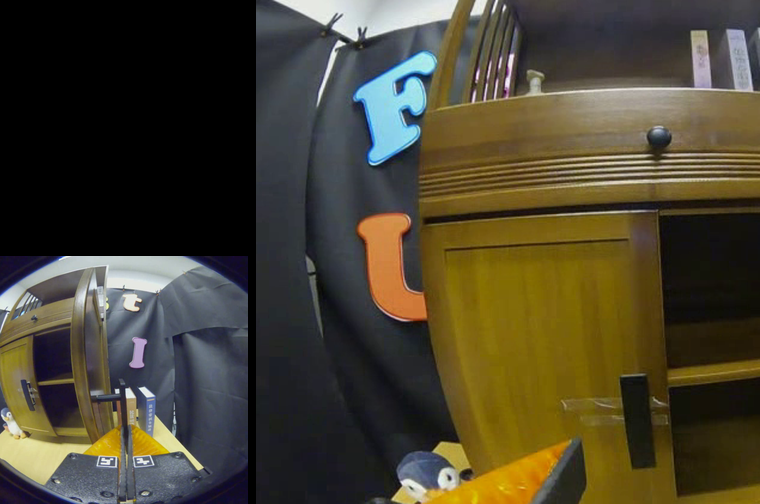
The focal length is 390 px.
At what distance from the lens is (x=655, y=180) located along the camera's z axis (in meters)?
0.35

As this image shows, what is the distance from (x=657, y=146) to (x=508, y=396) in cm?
34.8

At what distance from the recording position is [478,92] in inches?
23.06

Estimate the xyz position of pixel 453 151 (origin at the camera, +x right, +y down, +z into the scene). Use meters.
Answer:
(-0.068, -0.123, 0.420)

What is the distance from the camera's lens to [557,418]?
0.40 meters

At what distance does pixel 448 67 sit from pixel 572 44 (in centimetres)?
43.4

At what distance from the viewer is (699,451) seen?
53.9 centimetres

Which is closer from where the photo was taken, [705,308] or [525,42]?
[705,308]

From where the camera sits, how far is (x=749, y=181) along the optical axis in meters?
0.32

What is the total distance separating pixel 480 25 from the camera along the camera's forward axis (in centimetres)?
55.4

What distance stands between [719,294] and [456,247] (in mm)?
480

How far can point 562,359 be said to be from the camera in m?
0.39

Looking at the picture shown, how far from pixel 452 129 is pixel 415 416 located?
0.82 m

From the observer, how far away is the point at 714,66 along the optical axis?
583 millimetres

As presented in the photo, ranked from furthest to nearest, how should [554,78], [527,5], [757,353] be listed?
[554,78] > [527,5] > [757,353]

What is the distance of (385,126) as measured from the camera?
3.066 feet

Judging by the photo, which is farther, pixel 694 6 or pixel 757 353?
pixel 694 6

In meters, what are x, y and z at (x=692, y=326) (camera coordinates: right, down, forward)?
(0.293, 0.139, 0.556)

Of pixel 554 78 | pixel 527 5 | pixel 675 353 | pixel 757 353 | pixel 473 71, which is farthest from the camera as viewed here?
pixel 554 78

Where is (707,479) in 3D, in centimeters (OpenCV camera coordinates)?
(27.2, 41.8, 44.9)

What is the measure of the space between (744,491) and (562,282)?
454 mm

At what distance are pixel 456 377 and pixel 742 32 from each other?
2.624ft

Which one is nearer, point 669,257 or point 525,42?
point 669,257
